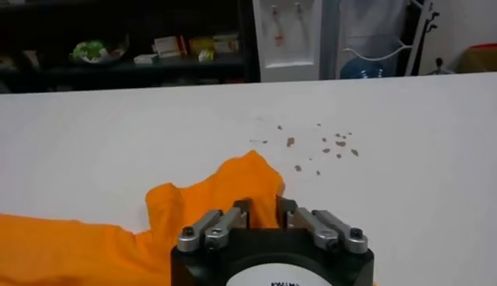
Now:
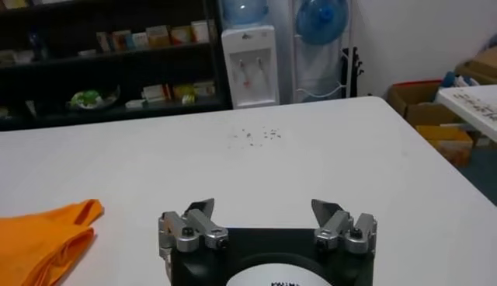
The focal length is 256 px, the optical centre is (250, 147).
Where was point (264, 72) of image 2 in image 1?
[303, 24]
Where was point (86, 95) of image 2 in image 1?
[90, 46]
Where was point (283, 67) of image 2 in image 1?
[327, 18]
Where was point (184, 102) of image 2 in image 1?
[201, 60]
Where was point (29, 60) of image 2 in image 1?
[23, 0]
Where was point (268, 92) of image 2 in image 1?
[305, 50]
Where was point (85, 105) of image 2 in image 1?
[90, 58]
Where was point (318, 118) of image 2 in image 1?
[430, 122]
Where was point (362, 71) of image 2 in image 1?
[433, 26]
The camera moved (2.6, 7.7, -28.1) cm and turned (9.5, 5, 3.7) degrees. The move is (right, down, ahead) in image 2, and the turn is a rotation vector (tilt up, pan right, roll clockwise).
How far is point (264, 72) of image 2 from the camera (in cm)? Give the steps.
In image 1: (303, 24)
Lens distortion: small
Without the rotation = (303, 24) rotated by (-9.5, -5, -3.7) degrees = (271, 72)
Parallax in x = 271 - 264 = 7 px, too small to triangulate
Depth: about 154.7 cm
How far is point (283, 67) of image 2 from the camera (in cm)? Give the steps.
In image 1: (327, 18)
Lens distortion: small
Without the rotation = (327, 18) rotated by (-9.5, -5, -3.7) degrees = (293, 66)
Parallax in x = 293 - 283 = 10 px
Pixels from centre = 293 - 250 = 43 px
Depth = (focal length * move right - pixels from centre * move ahead) / parallax = (256 * 2.6 - 43 * (-28.1)) / 10 = (665.6 - (-1208.3)) / 10 = 1873.9 / 10 = 187.4 cm
